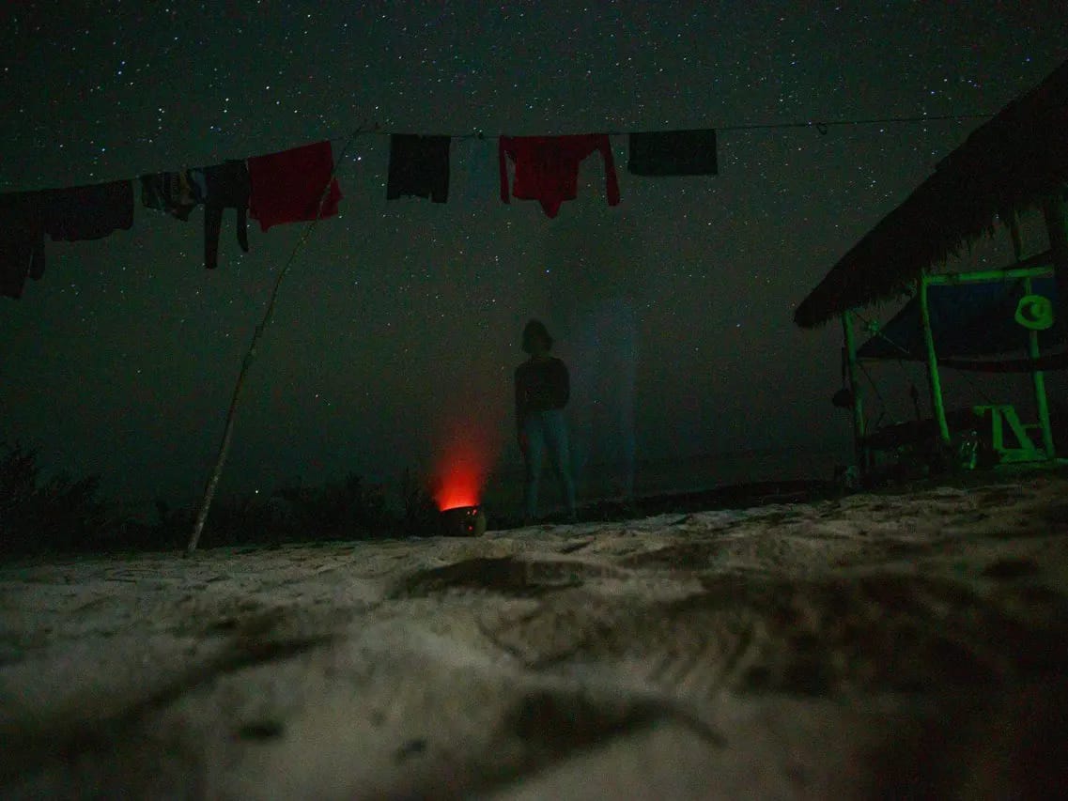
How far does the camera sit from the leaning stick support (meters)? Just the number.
3.77
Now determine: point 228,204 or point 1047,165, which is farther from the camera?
point 228,204
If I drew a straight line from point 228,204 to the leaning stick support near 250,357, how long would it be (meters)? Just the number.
2.64
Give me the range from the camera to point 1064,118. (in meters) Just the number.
3.49
